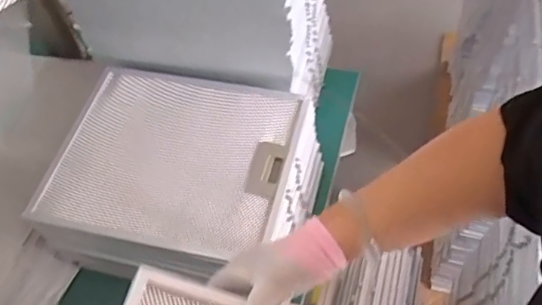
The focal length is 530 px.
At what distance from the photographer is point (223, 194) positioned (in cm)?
71.4

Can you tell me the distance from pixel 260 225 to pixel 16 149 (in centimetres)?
56.7

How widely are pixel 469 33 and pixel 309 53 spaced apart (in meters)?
0.92

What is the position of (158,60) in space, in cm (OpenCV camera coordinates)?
(-17.3, -14.3, 81.6)

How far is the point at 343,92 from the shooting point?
104.7cm

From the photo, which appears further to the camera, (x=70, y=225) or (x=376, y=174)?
(x=376, y=174)

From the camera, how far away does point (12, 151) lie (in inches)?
38.63

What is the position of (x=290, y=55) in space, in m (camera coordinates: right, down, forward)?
(0.028, -0.140, 0.762)

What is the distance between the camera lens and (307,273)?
45.2cm

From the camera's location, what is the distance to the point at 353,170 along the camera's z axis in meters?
1.86

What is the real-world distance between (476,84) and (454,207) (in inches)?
41.30

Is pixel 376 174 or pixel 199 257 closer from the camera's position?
pixel 199 257

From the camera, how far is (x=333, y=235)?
1.565 ft

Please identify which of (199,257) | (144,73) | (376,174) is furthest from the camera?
(376,174)

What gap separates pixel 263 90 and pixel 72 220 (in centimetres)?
32.7

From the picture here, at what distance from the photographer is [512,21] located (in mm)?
1155

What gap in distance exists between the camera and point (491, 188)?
47.0cm

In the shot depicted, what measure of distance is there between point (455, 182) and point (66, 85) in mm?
786

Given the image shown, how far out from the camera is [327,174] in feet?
3.33

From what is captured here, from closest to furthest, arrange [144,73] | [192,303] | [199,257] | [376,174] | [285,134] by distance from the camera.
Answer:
1. [192,303]
2. [199,257]
3. [285,134]
4. [144,73]
5. [376,174]

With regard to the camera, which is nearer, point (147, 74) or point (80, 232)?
point (80, 232)

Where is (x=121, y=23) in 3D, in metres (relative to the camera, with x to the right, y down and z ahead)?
(-0.216, -0.187, 0.764)

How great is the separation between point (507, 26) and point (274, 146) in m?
0.74
